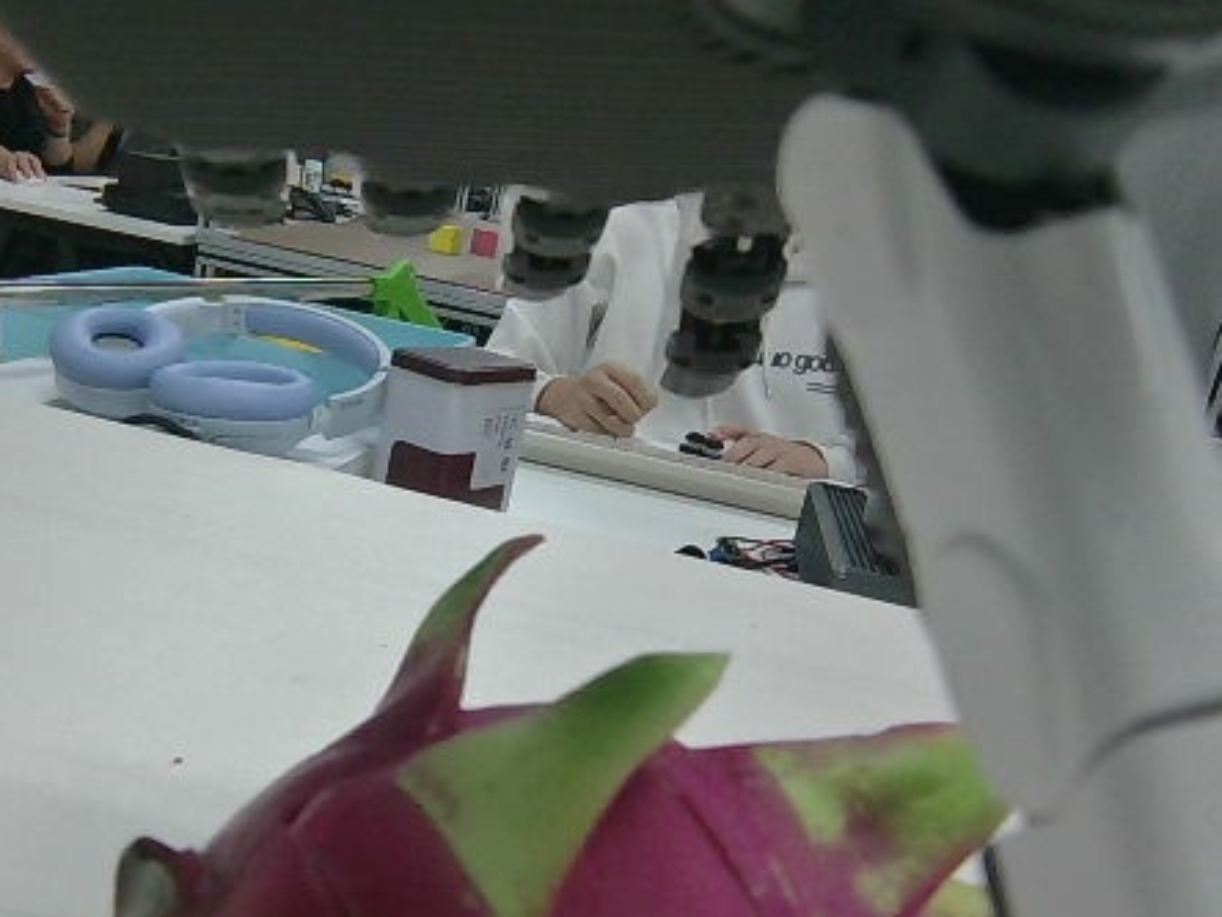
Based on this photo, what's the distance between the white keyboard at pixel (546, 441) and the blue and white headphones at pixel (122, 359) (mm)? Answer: The distance is about 491 mm.
